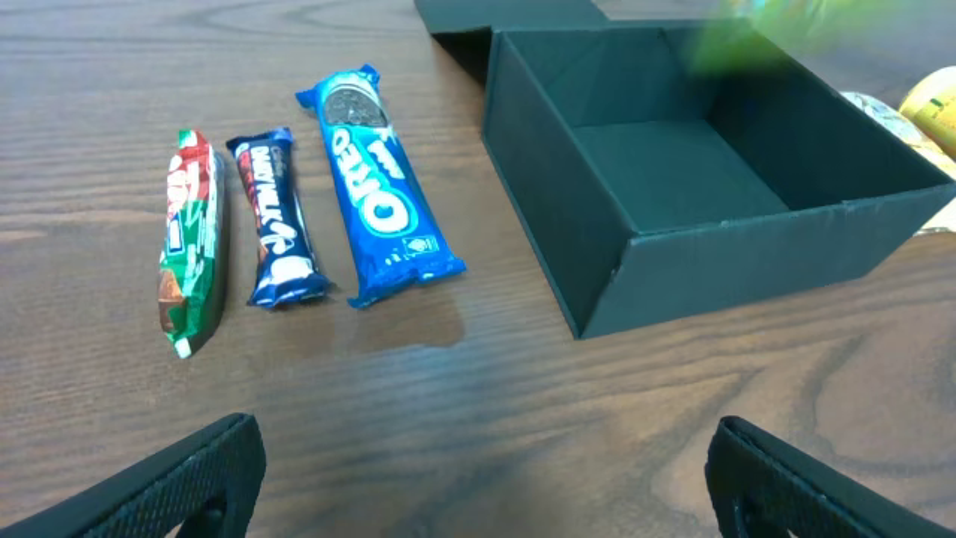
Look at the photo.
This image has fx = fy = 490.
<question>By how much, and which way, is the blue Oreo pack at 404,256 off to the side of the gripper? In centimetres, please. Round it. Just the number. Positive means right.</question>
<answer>-4</answer>
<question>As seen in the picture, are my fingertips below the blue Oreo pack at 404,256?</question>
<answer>yes</answer>
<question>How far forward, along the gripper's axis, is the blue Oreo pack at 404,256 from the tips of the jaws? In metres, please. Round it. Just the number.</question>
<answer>0.15</answer>
